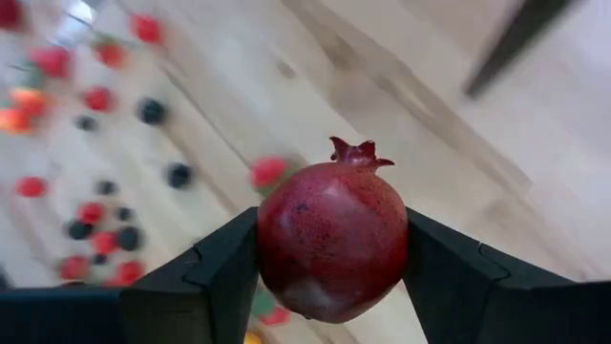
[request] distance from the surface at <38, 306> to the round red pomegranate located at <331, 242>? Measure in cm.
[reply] 5.6 cm
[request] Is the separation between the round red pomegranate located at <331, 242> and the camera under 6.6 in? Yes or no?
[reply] yes
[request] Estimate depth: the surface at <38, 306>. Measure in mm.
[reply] 35 mm
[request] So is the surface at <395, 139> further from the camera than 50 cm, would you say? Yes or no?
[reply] no
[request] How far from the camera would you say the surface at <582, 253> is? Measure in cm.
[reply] 18.7 cm
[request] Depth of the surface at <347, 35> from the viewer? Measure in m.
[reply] 0.238 m
